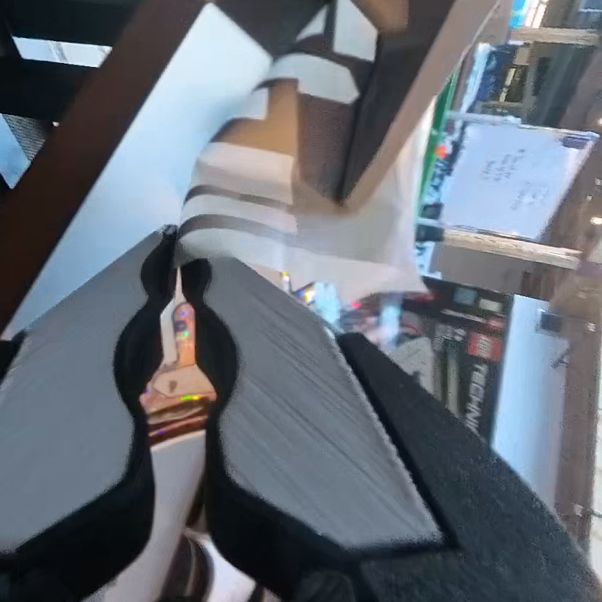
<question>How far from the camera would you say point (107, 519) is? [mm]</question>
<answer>65 mm.</answer>
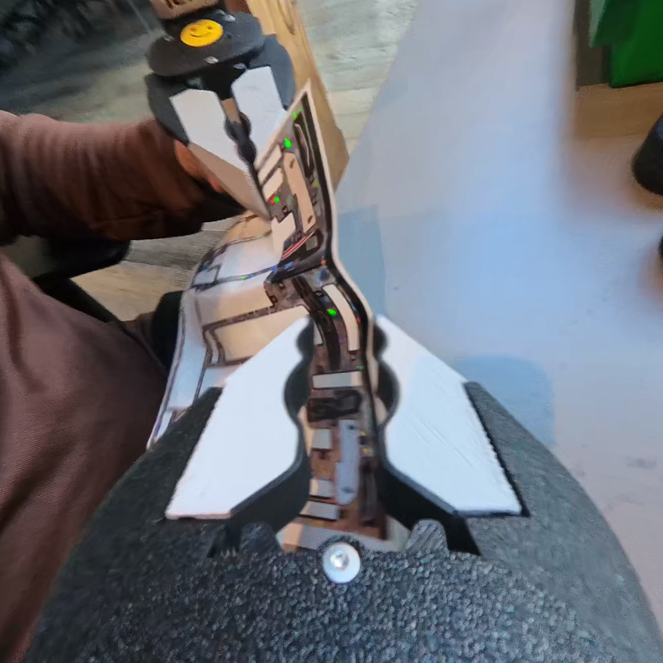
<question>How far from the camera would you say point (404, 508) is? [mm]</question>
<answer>68 mm.</answer>
